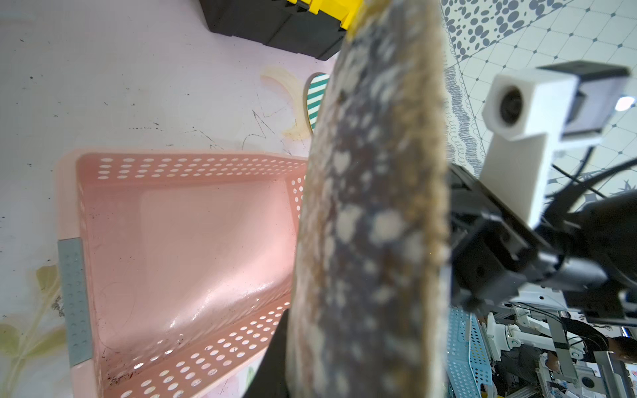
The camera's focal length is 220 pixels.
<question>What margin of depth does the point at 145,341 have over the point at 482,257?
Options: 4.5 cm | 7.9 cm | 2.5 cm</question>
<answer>7.9 cm</answer>
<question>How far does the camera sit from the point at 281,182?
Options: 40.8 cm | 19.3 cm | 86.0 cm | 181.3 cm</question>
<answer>40.8 cm</answer>
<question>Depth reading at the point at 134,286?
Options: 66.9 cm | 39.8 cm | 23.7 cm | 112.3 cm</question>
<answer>23.7 cm</answer>
